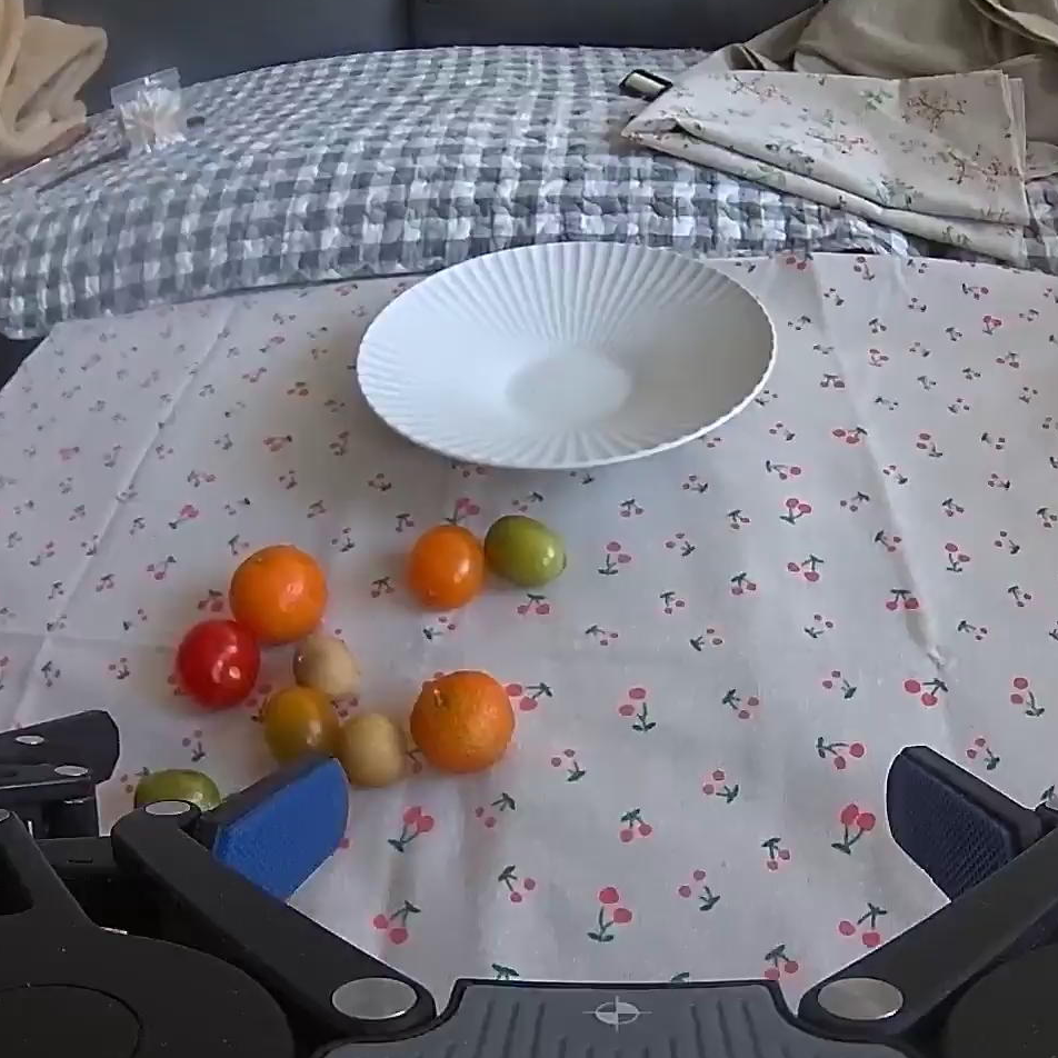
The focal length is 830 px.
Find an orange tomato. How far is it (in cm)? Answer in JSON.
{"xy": [275, 588], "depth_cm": 31.7}
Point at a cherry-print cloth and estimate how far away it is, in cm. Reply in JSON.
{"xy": [966, 534], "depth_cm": 36.6}
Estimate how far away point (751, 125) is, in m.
0.57
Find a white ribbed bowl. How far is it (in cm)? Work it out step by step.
Position in the image: (528, 358)
Opposite edges: (358, 356), (774, 356)
Apparent size = 774 − 358 = 416 px
Physical size ≈ 21.1 cm
Distance from the camera = focal length × physical size ÷ apparent size = 830 × 21.1 ÷ 416 = 42.1 cm
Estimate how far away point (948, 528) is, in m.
0.37
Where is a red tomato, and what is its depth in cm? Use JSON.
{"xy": [219, 654], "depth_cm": 29.9}
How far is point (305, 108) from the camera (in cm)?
69.1
